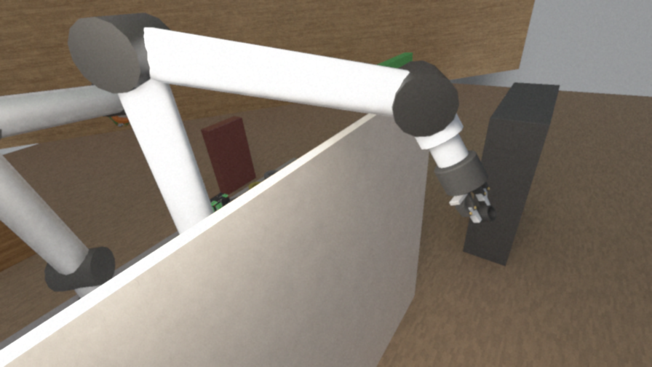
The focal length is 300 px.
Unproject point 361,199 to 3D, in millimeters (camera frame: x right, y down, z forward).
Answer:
(86, 40, 742)

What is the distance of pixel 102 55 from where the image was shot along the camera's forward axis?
1.217 feet

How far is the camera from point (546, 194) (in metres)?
2.152

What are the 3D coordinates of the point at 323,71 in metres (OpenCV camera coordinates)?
(-0.003, -0.150, 0.407)

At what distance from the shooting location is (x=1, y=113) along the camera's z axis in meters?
0.568

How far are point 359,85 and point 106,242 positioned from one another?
2.381m

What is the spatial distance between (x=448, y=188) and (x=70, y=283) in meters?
0.896

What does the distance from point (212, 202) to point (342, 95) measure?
90.0cm

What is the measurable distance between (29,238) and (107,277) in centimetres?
20.5

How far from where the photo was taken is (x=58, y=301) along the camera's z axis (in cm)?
170.2

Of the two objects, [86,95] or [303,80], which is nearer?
[303,80]

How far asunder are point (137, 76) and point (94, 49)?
5.3cm

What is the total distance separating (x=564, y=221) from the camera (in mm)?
1909

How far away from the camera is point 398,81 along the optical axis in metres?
0.418

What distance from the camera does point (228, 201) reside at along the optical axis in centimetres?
120.6

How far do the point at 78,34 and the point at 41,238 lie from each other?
21.05 inches

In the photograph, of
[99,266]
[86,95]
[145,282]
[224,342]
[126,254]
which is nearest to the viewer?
[145,282]

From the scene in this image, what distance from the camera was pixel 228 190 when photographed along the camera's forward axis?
249.1cm

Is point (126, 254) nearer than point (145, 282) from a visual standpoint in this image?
No

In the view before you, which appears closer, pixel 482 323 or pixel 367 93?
pixel 367 93

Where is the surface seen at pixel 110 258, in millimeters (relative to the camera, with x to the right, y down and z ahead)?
(-584, 205, 826)

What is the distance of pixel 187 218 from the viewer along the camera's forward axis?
520 millimetres

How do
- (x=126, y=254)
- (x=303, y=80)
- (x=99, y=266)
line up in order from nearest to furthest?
(x=303, y=80), (x=99, y=266), (x=126, y=254)
